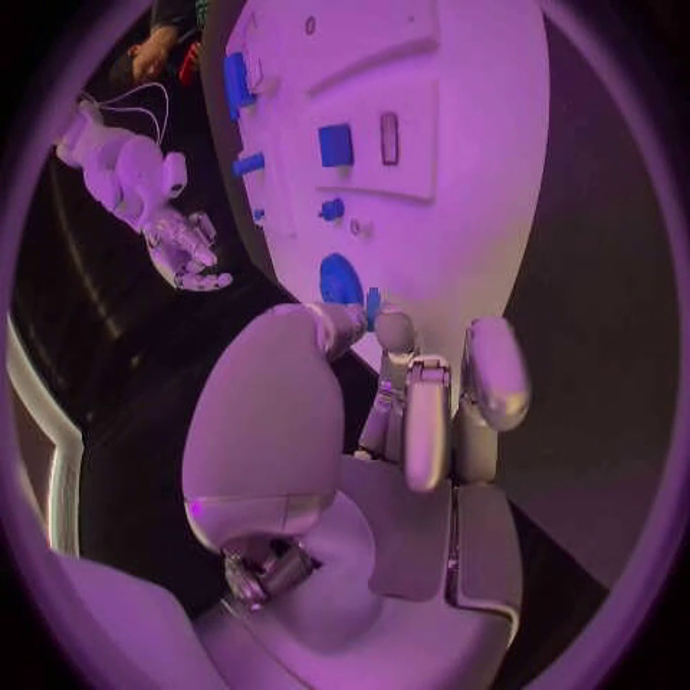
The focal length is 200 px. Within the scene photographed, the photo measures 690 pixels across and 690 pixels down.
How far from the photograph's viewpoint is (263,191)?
0.733ft

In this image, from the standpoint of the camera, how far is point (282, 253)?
302 mm

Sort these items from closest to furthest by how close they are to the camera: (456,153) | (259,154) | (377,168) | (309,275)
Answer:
(456,153) < (377,168) < (259,154) < (309,275)

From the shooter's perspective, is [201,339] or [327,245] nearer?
[327,245]

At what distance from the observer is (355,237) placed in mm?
156

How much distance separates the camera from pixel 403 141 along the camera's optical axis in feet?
0.260

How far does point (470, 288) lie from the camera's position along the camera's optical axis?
3.96 inches

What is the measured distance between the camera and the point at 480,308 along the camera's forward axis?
10.1 centimetres

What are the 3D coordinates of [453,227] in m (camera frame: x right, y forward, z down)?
(0.059, 0.090, -0.052)

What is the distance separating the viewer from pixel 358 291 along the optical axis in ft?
0.596

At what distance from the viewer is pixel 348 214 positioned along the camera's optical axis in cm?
14.9

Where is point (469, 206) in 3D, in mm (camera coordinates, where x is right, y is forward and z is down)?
(62, 77, -56)

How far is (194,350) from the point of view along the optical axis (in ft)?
2.888

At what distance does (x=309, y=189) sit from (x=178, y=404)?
3.169ft

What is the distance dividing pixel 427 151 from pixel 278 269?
0.339m

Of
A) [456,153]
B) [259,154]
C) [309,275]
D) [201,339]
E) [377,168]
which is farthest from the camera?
[201,339]

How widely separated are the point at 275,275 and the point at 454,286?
1.227 ft

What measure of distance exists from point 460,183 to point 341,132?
0.077 meters

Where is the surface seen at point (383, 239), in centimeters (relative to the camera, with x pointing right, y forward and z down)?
(2.6, 13.5, -6.3)

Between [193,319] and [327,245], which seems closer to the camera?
[327,245]

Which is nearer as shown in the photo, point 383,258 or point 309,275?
point 383,258

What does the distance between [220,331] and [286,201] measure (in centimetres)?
98.5

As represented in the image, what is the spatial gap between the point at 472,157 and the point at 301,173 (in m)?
0.160
